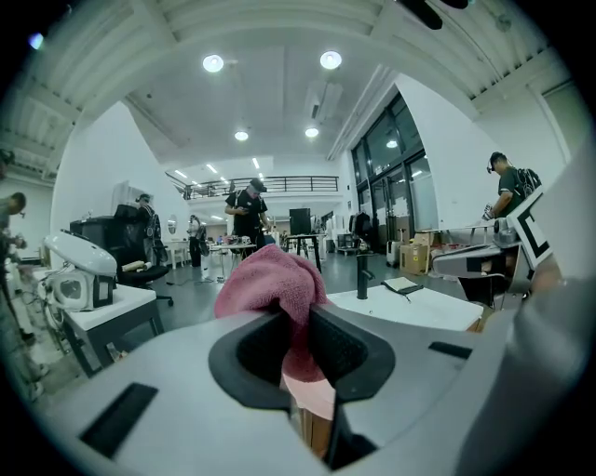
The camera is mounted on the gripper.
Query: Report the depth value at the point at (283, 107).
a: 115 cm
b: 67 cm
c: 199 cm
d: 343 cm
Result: d
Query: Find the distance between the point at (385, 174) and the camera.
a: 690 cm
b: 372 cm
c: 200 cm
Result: b
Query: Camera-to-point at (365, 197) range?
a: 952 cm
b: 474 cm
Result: b
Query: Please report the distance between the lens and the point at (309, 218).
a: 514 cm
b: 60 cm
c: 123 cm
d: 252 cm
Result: d
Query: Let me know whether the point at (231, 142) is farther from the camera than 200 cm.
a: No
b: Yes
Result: b
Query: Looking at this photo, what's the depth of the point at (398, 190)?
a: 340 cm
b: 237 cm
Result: a
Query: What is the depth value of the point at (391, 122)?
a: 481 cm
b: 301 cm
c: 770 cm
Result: b
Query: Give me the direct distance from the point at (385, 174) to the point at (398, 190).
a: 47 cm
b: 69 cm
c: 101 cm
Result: b
